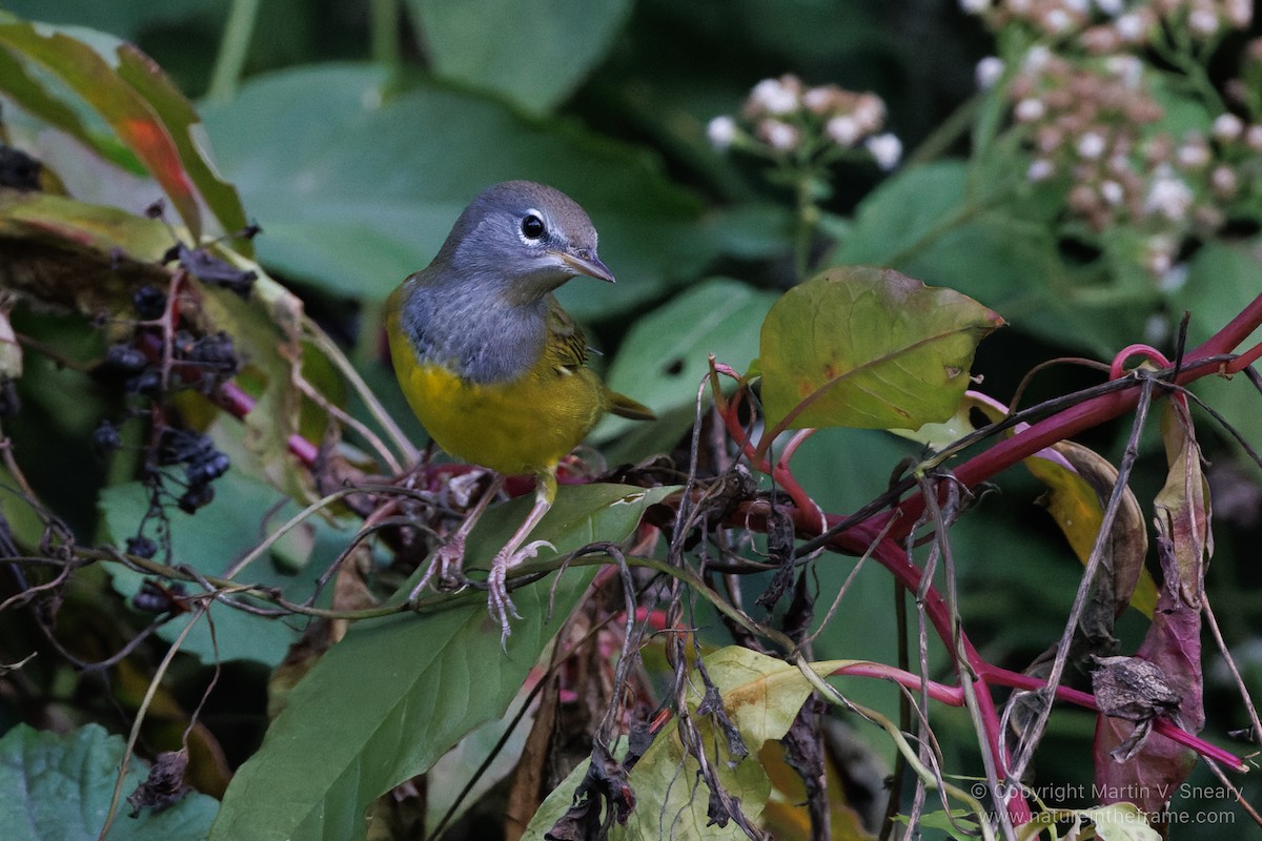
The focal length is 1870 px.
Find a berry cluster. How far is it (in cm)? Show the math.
Position in the image: (153, 389)
Opposite edges: (158, 550), (185, 254)
Apparent span = sqrt((185 - 158)^2 + (550 - 254)^2) = 297 px
Real span ≈ 6.7 cm
Distance from the camera = focal length * real span / apparent span = 1870 * 6.7 / 297 = 42.2 cm
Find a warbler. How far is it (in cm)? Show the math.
Position in the image: (504, 355)
Opposite edges: (504, 636), (507, 182)
Apparent span = sqrt((507 - 504)^2 + (636 - 182)^2) = 454 px
Real span ≈ 10.7 cm
Distance from the camera = focal length * real span / apparent span = 1870 * 10.7 / 454 = 44.1 cm
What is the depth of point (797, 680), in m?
0.334
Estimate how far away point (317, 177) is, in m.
0.610
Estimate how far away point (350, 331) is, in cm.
62.0
